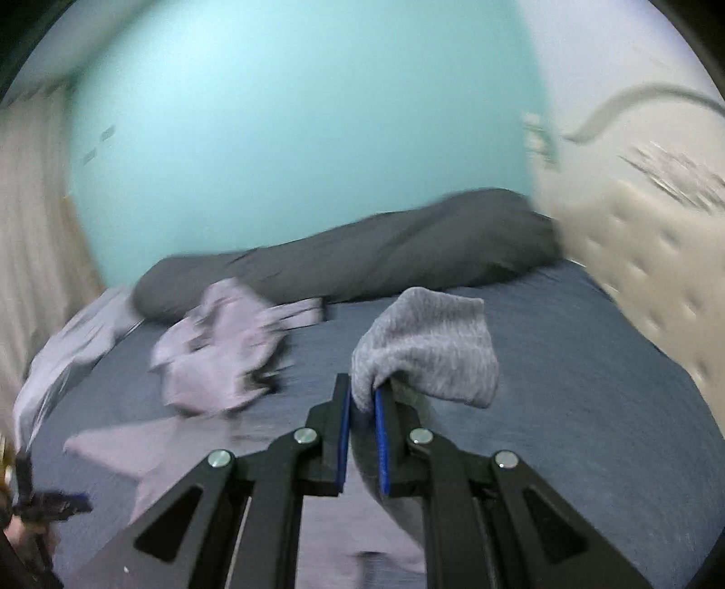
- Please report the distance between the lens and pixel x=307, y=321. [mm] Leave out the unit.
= 856
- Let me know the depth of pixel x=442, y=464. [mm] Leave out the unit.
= 67
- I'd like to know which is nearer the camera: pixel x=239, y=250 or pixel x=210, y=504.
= pixel x=210, y=504
